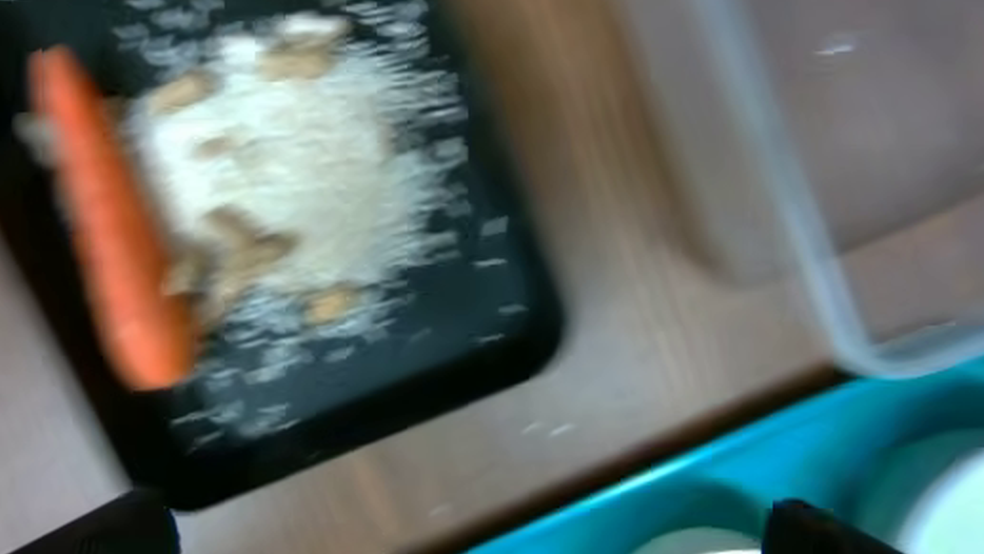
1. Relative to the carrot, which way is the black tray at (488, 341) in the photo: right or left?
Right
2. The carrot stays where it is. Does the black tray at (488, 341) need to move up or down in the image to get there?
Up
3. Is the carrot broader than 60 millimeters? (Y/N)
N
